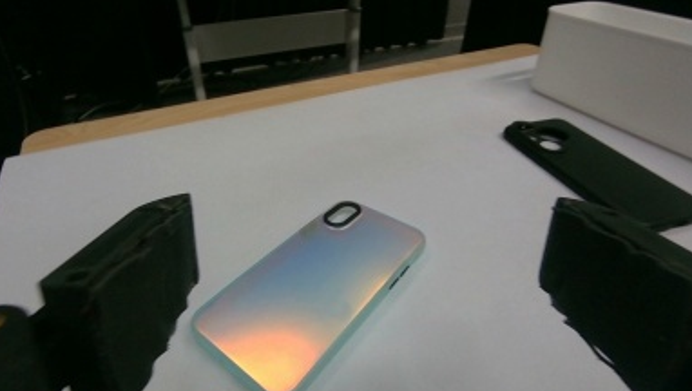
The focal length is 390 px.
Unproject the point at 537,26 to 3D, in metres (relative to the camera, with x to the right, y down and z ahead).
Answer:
(0.615, -0.547, 1.289)

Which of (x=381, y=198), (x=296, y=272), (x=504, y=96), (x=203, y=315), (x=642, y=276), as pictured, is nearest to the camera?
(x=642, y=276)

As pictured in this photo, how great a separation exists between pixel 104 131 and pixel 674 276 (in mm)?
484

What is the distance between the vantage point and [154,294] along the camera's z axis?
7.4cm

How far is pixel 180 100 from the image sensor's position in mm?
1852

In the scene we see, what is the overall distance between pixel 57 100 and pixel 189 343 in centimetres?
190.9

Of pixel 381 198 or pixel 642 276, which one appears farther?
pixel 381 198

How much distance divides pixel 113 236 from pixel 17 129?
143.1 cm

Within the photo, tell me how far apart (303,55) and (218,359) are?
2.24m

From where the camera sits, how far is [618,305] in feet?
0.25

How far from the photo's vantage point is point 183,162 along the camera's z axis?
0.35m

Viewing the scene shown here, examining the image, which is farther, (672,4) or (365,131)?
(672,4)

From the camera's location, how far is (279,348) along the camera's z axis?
0.20 meters

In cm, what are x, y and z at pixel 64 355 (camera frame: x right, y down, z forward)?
(-4.5, 2.6, 6.1)

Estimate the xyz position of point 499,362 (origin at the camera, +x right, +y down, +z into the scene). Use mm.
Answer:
(81, 89, 208)

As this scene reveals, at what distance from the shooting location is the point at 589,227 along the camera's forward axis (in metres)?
0.08

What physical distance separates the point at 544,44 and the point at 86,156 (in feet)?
1.65

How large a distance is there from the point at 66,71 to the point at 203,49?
2.047ft

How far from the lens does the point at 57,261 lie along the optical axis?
0.25m

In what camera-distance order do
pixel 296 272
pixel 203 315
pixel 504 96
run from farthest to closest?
pixel 504 96, pixel 296 272, pixel 203 315

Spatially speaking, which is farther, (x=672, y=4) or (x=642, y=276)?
(x=672, y=4)

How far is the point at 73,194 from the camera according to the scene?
0.31 metres

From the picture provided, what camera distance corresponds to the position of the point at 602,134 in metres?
0.41
